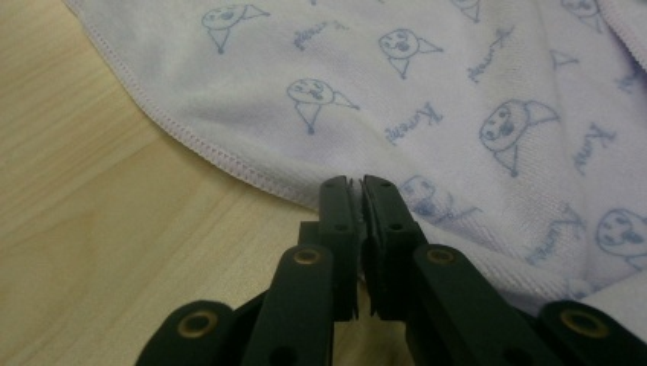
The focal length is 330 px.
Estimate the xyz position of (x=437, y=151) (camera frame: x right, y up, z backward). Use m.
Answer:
(0.043, 0.012, -0.127)

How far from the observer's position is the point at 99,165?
12.6cm

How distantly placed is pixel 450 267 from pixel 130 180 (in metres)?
0.116

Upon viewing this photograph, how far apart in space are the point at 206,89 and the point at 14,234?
8.4 centimetres

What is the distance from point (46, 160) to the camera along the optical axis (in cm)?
12.6

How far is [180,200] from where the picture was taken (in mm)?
122

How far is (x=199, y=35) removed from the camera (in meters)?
0.149

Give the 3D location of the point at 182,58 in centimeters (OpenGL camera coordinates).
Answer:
(-6.1, 5.3, -14.1)

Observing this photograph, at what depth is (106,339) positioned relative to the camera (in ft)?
0.336

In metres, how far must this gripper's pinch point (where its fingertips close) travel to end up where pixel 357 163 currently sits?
0.015

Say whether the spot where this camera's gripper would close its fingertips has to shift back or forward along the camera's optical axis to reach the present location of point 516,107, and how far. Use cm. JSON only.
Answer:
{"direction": "forward", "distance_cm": 2.5}

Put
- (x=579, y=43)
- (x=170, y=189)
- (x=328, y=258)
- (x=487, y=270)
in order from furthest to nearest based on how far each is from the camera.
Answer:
(x=579, y=43) → (x=170, y=189) → (x=487, y=270) → (x=328, y=258)

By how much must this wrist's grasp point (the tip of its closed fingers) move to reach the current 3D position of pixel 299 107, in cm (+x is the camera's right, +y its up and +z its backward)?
(-1.9, 3.7, -1.4)

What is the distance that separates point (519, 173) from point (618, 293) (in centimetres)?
4.6

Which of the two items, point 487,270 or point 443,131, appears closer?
point 487,270

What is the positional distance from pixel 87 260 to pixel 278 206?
69 mm

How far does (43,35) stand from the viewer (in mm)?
151

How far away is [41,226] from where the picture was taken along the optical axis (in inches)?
4.54

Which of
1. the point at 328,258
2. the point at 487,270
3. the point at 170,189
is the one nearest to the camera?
the point at 328,258

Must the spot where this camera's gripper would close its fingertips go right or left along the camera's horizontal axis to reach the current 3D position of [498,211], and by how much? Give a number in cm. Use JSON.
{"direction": "right", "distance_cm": 5.0}

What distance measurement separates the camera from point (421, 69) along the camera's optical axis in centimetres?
15.7

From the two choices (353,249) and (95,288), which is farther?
(95,288)

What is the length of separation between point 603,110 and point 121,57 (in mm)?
218

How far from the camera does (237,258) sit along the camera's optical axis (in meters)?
0.115

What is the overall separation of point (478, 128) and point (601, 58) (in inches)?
3.92

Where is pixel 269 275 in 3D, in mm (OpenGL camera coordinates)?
(-18, -31, -112)

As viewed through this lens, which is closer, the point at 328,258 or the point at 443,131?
the point at 328,258
